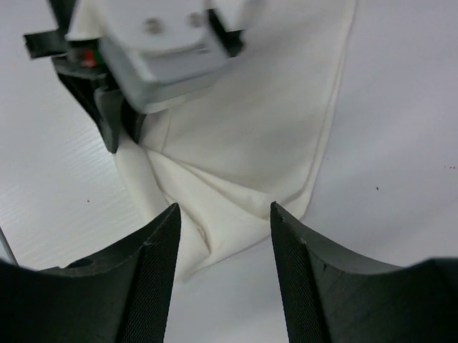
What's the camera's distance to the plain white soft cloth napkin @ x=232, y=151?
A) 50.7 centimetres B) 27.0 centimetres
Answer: B) 27.0 centimetres
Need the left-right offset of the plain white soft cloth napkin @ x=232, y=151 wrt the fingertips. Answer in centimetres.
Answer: right 0.8 centimetres
